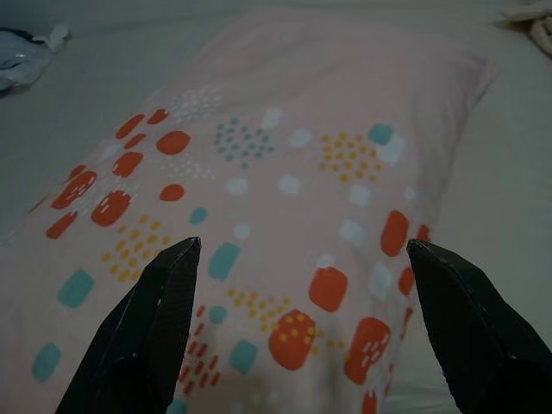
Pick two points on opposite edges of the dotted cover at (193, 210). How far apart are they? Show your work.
Physical span: about 37.8 cm
Edges: (31, 210), (435, 210)
Span in pixels = 435 - 31 = 404 px
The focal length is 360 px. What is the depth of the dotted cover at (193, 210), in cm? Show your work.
Distance from the camera = focal length * physical span / span in pixels = 360 * 37.8 / 404 = 33.7 cm
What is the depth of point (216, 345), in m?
0.234
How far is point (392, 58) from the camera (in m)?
0.393
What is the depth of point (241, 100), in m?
0.361
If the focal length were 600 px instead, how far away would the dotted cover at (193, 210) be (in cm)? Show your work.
Distance from the camera = focal length * physical span / span in pixels = 600 * 37.8 / 404 = 56.1 cm
